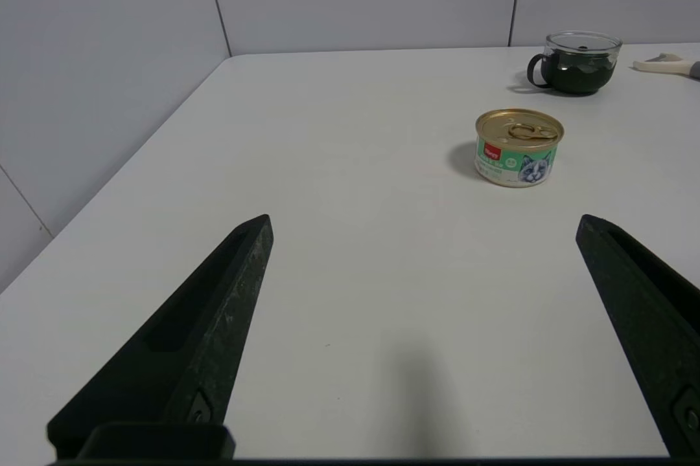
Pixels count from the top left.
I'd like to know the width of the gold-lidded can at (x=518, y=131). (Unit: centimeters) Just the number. 5.8
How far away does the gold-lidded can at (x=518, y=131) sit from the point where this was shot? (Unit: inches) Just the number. 12.8
